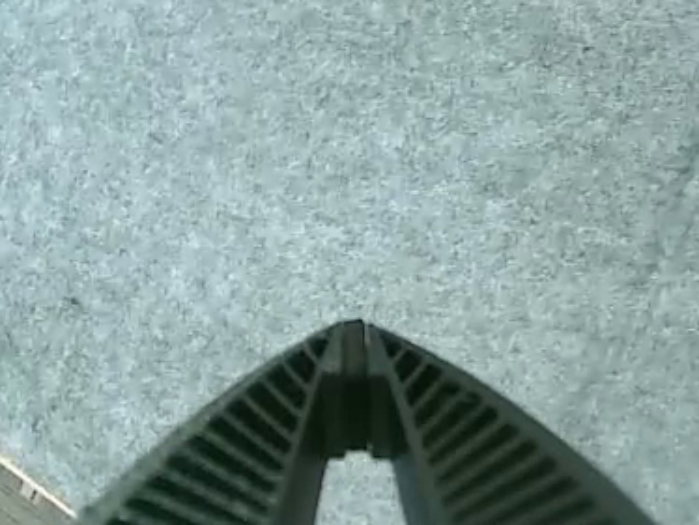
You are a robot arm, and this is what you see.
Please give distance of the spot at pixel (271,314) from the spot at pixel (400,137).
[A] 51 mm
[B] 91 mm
B
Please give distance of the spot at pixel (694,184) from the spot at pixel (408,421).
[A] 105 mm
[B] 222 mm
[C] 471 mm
B
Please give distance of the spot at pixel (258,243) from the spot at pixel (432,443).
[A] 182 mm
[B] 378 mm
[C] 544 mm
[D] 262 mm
D
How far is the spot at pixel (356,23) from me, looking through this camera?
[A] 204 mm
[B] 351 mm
B
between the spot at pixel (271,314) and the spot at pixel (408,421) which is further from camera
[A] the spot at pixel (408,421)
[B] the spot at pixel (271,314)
B
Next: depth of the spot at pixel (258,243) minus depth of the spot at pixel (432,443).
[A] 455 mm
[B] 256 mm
B
